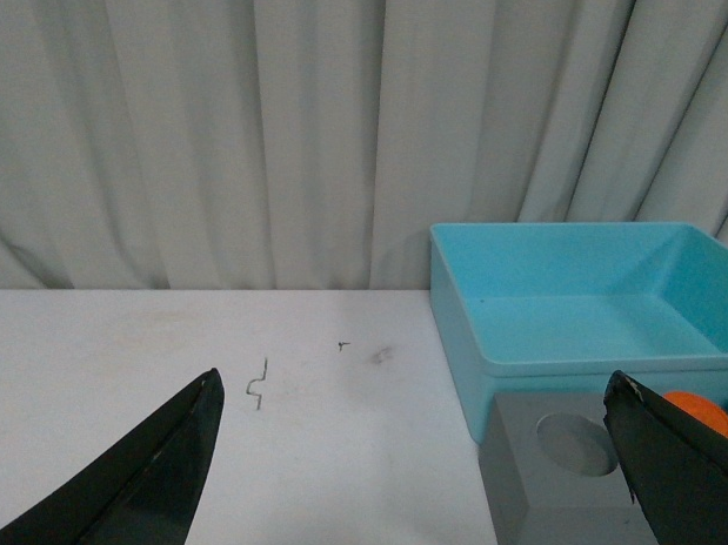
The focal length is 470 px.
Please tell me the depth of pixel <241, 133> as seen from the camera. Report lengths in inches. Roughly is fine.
About 19 in from the camera.

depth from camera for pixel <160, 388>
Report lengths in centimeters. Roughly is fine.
Roughly 45 cm from the viewpoint.

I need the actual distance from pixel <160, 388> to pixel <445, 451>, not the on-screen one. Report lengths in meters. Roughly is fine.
Somewhere around 0.27 m.

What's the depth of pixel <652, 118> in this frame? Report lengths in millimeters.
It's roughly 480 mm from the lens.

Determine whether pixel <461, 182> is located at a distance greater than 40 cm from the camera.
yes

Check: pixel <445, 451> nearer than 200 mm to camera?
no

